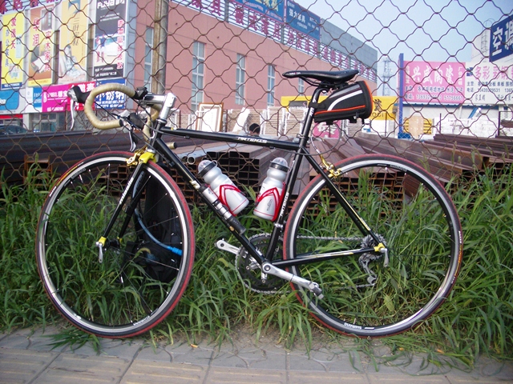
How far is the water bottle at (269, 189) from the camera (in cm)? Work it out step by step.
Edge pixels: (282, 157), (263, 219)
Actual size ≈ 23.2 cm
Apparent size = √((282 − 263)² + (219 − 157)²) = 65 px
Focal length ≈ 520 px
Distance from the camera = focal length × actual size / apparent size = 520 × 23.2 / 65 = 185.6 cm
